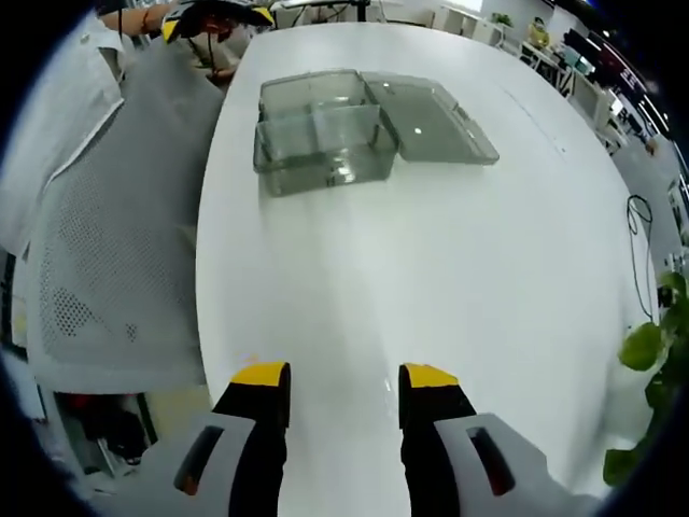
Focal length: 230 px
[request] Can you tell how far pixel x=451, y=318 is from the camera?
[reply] 16.3 cm.
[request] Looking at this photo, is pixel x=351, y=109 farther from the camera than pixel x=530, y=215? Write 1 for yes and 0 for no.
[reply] 0
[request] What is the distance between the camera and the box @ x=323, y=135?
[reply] 19.4 cm.
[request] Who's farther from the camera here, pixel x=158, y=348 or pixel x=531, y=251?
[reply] Pixel x=531, y=251.
